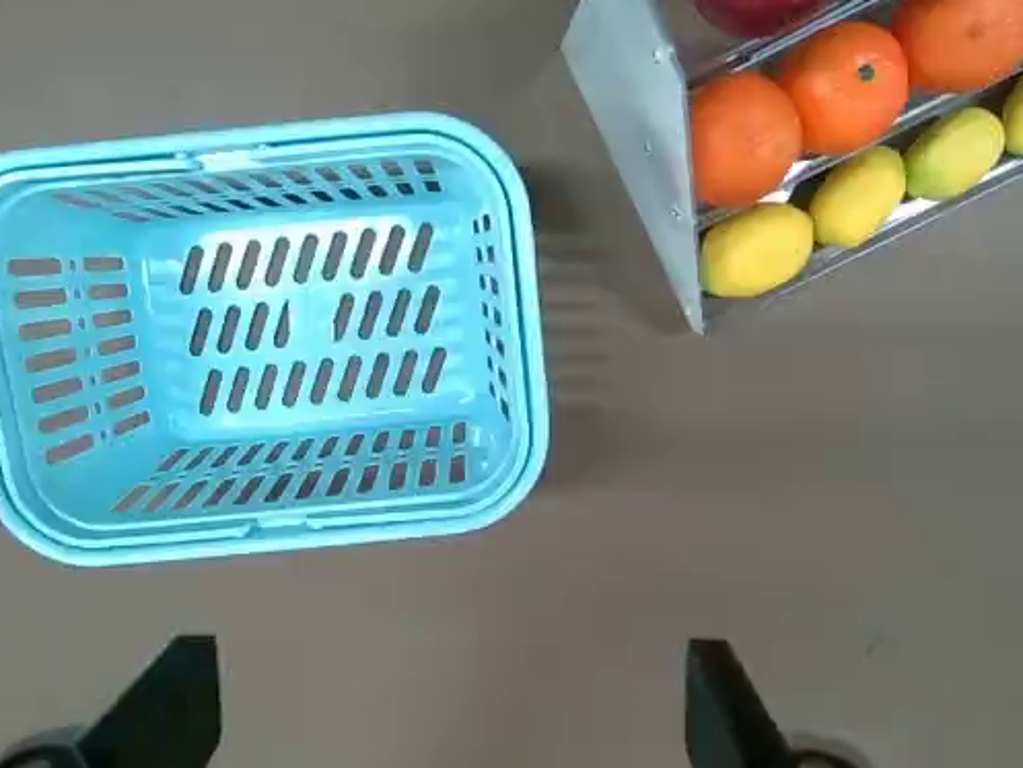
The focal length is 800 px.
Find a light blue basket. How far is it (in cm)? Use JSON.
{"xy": [237, 340], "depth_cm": 61.5}
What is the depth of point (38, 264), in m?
0.482
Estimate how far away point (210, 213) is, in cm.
58.0
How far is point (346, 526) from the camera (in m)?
0.457
